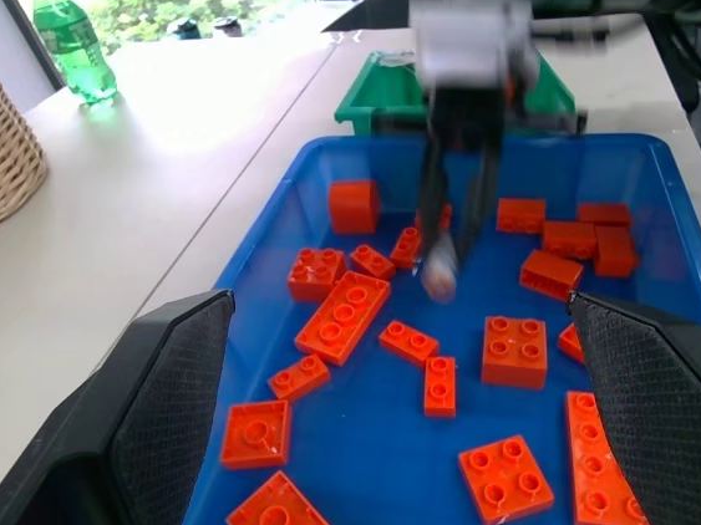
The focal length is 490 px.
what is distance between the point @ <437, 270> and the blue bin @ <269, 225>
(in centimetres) 10.0
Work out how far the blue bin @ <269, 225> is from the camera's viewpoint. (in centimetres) 28.3
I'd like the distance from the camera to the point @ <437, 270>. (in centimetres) 25.3
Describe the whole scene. A blue plastic bin with red-orange toy bricks scattered inside sits on a pale tabletop, with dark gripper fingers at the left and right edges. A blurry robotic arm or gripper reaches over the bin, and a green container is behind it. A green bottle and part of a woven basket are at the left, with greenery visible beyond the table.
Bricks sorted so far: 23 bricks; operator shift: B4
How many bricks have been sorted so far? 23 bricks
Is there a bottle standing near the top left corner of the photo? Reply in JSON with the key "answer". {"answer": "yes"}
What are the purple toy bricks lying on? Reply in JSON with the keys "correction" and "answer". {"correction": "The toy bricks are red-orange, not purple.", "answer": "the bottom of a blue bin"}
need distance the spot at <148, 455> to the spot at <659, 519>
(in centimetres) 7.3
